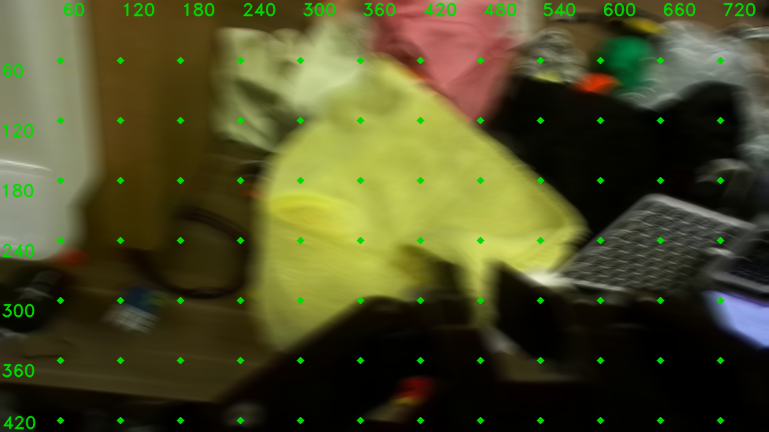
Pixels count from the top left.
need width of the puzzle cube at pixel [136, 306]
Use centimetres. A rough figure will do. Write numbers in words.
Six centimetres.
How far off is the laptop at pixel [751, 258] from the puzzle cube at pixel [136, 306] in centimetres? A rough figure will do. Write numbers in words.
One hundred four centimetres.
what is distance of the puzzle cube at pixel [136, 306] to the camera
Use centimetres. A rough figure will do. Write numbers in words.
Eighty centimetres.
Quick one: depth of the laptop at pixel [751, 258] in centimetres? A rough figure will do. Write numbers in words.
Seventy centimetres.
